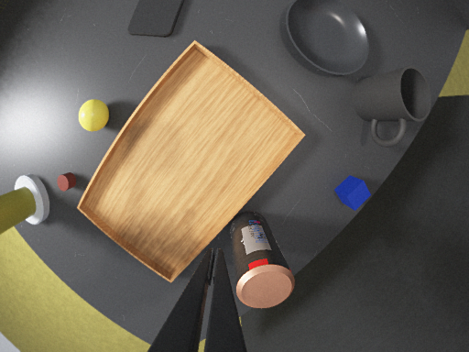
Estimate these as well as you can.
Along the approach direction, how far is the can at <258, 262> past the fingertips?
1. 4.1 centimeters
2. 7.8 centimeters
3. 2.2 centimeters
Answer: 3
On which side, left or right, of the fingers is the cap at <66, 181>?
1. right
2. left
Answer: 2
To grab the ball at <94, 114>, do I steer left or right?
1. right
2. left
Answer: 2
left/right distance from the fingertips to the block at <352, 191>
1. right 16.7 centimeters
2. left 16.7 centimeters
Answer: 1
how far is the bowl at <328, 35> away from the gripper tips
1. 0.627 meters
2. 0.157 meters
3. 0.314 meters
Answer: 3
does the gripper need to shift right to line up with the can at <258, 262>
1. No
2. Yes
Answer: 2
